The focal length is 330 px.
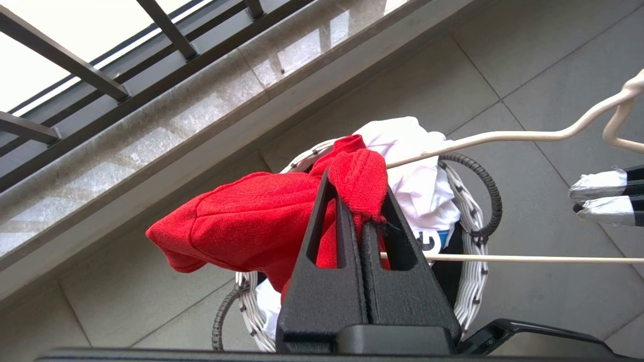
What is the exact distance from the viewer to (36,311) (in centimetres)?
81.9

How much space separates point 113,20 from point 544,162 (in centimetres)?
96.5

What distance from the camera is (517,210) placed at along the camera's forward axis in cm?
81.4

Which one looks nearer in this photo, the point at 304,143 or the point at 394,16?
the point at 394,16

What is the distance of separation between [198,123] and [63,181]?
0.26 m

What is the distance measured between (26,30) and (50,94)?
20.1cm

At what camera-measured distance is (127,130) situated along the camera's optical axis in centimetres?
58.0

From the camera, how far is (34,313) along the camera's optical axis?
2.688 feet

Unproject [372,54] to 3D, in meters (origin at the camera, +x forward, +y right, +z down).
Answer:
(0.741, 0.115, -0.299)

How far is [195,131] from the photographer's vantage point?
1.891 feet

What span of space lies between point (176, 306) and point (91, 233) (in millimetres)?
266

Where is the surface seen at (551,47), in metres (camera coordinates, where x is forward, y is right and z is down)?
(0.879, 0.625, -0.379)

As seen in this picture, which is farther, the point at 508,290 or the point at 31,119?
the point at 508,290

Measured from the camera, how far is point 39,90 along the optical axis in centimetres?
49.5

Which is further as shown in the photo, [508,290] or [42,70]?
[508,290]

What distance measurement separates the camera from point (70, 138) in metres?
0.52

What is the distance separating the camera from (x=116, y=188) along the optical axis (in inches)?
22.58

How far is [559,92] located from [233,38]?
83.9 cm

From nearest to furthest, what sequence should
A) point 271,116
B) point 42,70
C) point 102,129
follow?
point 42,70
point 102,129
point 271,116

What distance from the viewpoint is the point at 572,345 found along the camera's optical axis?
1.769 feet

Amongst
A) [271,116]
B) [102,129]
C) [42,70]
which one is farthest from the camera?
[271,116]

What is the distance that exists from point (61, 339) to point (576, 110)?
1.43 m

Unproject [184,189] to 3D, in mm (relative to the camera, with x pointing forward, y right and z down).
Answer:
(810, -340, 8)
